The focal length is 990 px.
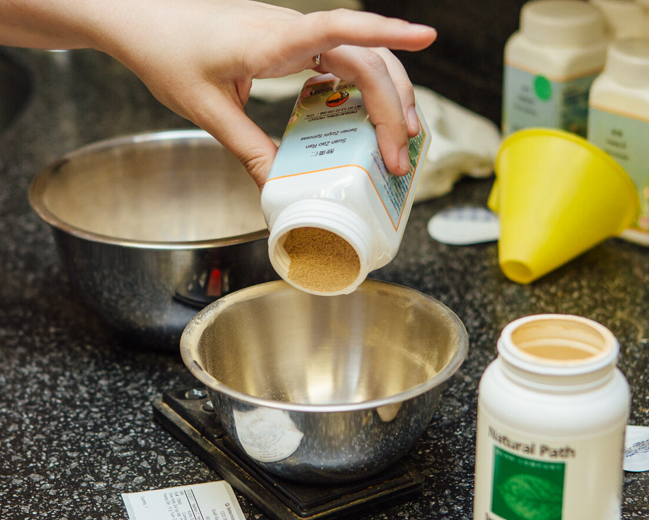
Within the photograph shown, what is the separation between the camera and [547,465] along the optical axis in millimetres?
536

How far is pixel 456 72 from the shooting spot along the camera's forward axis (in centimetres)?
139

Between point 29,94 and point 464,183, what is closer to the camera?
point 464,183

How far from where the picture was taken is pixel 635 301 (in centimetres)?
94

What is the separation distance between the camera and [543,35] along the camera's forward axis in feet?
3.42

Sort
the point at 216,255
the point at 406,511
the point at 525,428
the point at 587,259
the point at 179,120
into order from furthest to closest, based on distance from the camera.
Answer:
the point at 179,120
the point at 587,259
the point at 216,255
the point at 406,511
the point at 525,428

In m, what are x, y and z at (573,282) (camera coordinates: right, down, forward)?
(0.25, 0.02, 0.98)

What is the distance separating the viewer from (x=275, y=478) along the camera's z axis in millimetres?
693

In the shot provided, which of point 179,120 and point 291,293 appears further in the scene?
point 179,120

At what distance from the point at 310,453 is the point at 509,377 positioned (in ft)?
0.52

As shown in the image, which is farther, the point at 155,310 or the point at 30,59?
the point at 30,59

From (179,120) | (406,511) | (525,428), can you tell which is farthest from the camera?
(179,120)

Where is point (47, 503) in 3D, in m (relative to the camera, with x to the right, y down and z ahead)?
(-0.20, 0.18, 0.72)

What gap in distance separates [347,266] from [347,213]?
7 centimetres

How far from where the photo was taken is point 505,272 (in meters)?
0.99

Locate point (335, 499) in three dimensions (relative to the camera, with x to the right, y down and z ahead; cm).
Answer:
(1, 16, 67)

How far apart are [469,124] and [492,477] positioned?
72 centimetres

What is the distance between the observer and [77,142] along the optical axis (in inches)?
51.8

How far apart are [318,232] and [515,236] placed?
331 millimetres

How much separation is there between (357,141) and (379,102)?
41mm

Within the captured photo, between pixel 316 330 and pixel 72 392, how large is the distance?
0.74 feet

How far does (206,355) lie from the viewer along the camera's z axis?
715mm

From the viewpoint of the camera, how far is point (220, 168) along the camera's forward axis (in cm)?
98
